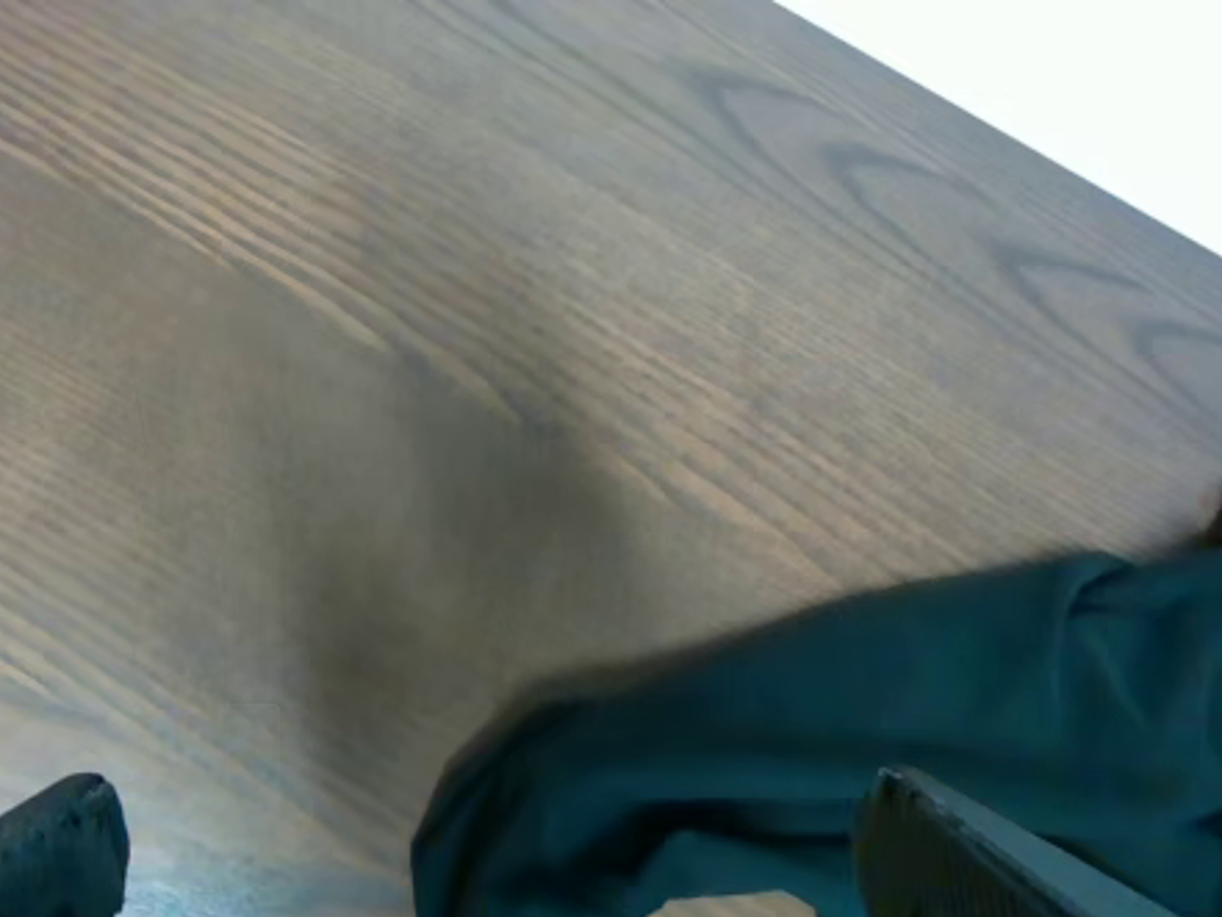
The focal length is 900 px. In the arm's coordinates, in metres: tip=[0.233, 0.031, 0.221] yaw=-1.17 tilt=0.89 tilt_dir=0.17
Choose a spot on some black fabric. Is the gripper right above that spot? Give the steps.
Black fabric: at (1126, 696)
Where the gripper would land: (304, 863)
Error right in the picture ≈ 0.337 m
Error up in the picture ≈ 0.068 m
Picture right, in the arm's axes = (cos(yaw), sin(yaw)) = (cos(-1.17), sin(-1.17)) = (0.390, -0.921)
Picture up, in the arm's axes = (-sin(yaw), cos(yaw)) = (0.921, 0.390)
Move = error right × picture right + error up × picture up = 0.337 × (0.390, -0.921) + 0.068 × (0.921, 0.390) = (0.194, -0.284) m
Goal = tip + move = (0.233, 0.031) + (0.194, -0.284) = (0.427, -0.253) m
Length of the move = √(0.194² + (-0.284)²) = 0.344 m
Lined up (within 0.02 m)? 0.344 ≥ 0.02, so no
